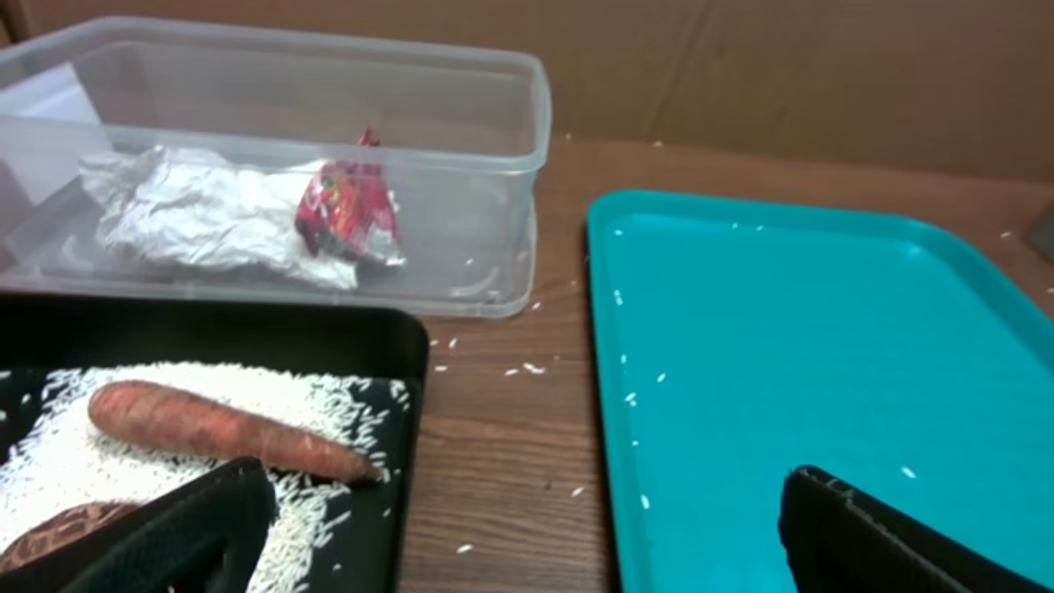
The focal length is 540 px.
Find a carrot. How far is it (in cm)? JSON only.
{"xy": [155, 417], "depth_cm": 22.0}
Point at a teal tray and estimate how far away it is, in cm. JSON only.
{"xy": [820, 340], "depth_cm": 33.4}
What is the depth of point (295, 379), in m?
0.273
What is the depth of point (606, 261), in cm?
37.5
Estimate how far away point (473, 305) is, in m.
0.326
